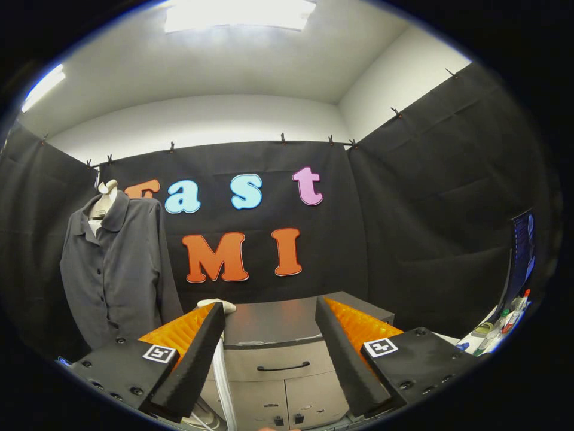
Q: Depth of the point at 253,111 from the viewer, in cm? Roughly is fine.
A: I'd estimate 192 cm.
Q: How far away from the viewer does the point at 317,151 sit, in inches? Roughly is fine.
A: 59 in.
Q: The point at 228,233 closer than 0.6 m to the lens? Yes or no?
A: no
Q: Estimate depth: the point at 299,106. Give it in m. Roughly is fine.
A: It's roughly 2.12 m from the lens.
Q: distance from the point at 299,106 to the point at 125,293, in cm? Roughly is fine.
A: I get 262 cm.
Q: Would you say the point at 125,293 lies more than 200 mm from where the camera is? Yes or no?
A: yes
